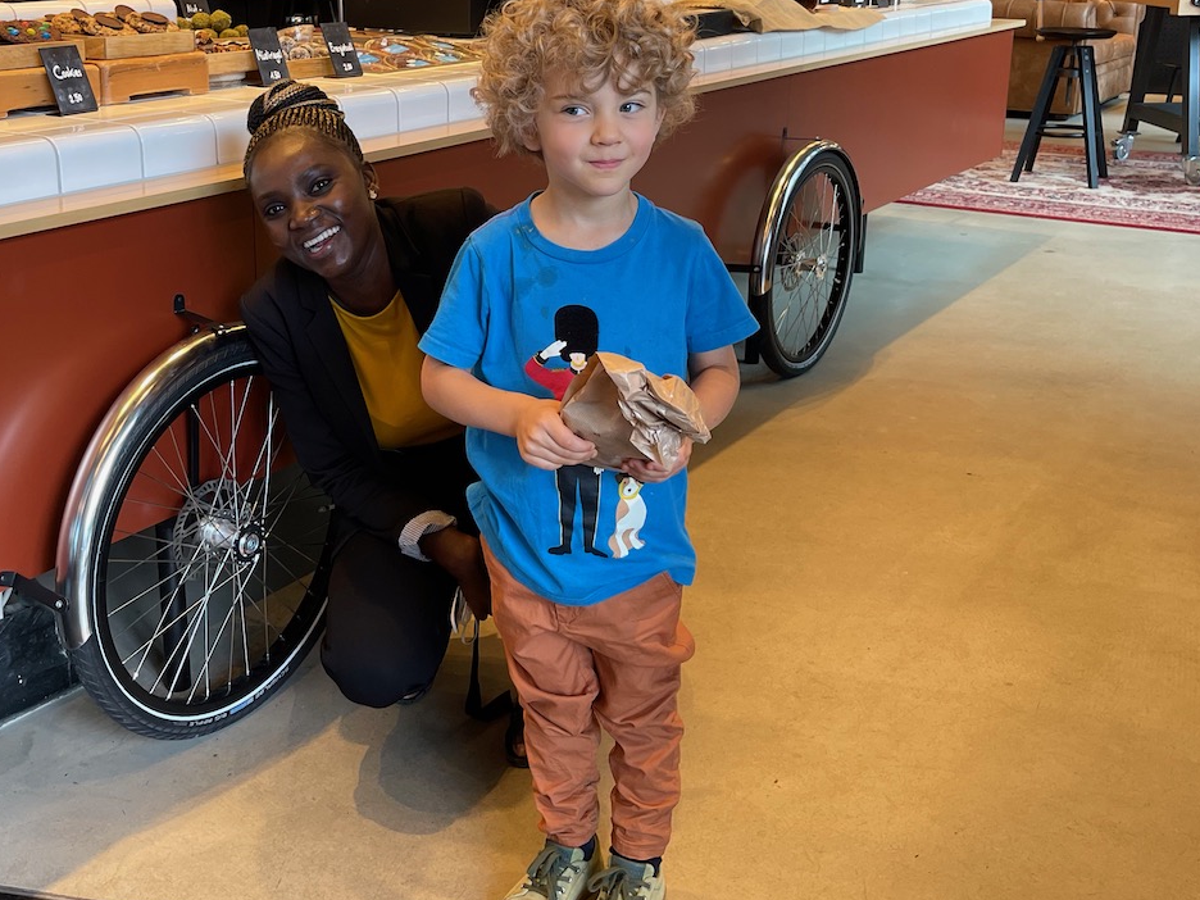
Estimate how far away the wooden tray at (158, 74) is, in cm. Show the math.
Opposite edges: (97, 86), (209, 73)
Physical size: about 20.0 cm
Size in the image = sqrt((209 - 97)^2 + (86 - 73)^2) = 113 px
Focal length: about 1370 px
Depth = focal length * physical size / size in the image = 1370 * 20.0 / 113 = 242.5 cm
